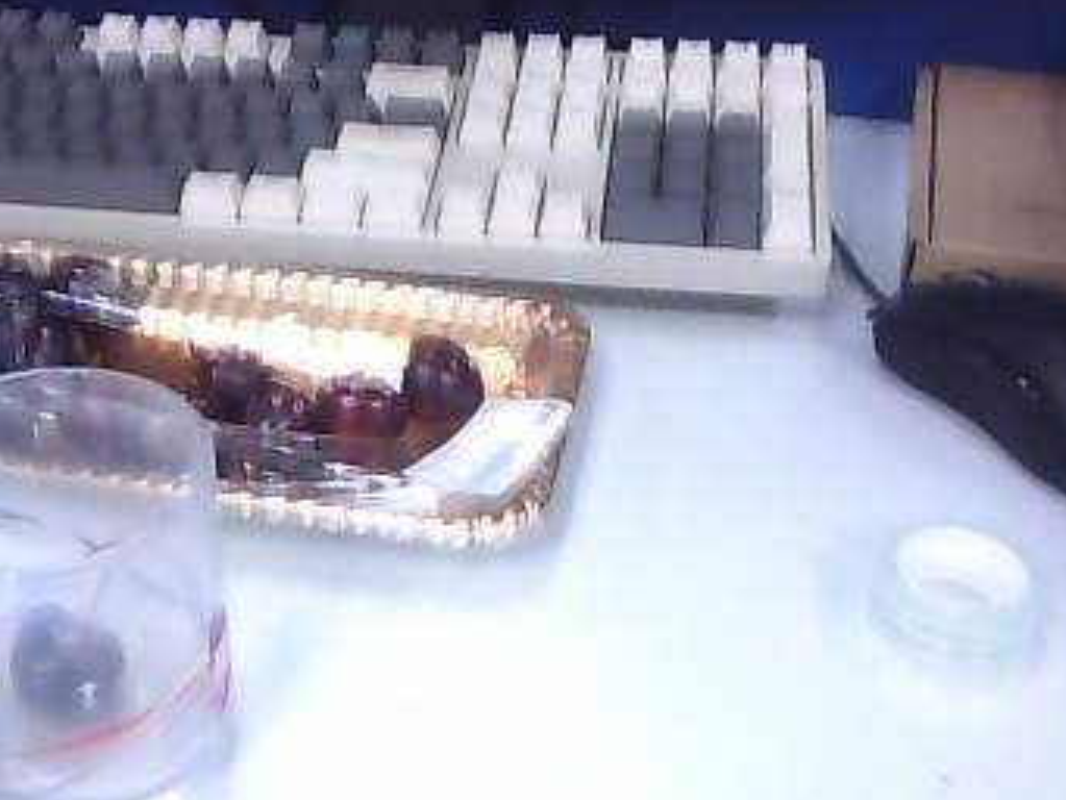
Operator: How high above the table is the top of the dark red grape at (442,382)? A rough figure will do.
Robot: 32 millimeters
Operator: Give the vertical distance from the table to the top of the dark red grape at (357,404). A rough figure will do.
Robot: 29 millimeters
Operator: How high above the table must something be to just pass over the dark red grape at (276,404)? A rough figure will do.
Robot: 24 millimeters
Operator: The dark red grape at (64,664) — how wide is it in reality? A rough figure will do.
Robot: 25 millimeters
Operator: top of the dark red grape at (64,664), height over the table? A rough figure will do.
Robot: 72 millimeters
